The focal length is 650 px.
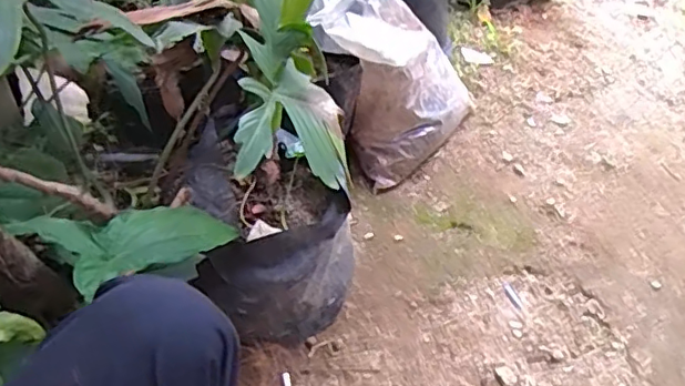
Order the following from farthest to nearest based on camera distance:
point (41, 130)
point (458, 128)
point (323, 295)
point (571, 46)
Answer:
point (571, 46) → point (458, 128) → point (323, 295) → point (41, 130)

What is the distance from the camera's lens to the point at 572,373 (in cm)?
92.6

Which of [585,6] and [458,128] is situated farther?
[585,6]

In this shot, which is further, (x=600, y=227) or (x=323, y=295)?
(x=600, y=227)

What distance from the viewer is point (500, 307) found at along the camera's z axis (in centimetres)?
99.4

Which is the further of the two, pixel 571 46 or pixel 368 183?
pixel 571 46

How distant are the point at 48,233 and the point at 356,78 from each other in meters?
0.59

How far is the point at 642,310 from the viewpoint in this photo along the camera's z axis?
982 millimetres

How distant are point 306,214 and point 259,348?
0.646 feet

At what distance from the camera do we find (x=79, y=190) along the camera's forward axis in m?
0.66

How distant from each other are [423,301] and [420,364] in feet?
0.38

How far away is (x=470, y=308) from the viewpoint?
0.98 meters

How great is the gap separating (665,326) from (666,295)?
5.9 centimetres

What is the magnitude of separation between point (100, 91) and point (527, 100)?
0.84 meters

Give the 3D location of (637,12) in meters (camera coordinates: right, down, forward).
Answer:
(0.717, -0.437, 1.577)

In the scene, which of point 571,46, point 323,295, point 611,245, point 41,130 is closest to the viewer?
point 41,130

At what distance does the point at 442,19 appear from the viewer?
126.2cm

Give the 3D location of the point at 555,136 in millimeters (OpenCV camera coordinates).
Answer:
(417, -109, 1270)

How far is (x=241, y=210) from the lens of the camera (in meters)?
0.88

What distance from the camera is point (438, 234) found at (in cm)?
109.2

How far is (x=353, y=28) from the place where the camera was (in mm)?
1054

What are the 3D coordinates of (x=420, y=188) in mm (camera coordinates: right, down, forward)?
(139, -9, 1159)

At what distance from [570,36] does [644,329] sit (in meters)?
0.80
